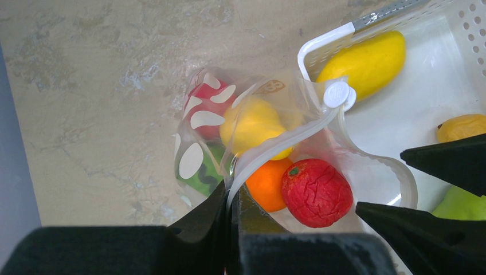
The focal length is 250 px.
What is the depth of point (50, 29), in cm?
38.8
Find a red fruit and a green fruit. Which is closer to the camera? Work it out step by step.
Red fruit: at (316, 188), depth ~ 22.5 cm
Green fruit: at (461, 206), depth ~ 26.7 cm
Compare the depths: 22.5 < 26.7
Closer to the camera: red fruit
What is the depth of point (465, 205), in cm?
26.6
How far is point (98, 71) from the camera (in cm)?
38.1
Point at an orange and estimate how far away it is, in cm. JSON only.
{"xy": [263, 181], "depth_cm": 26.3}
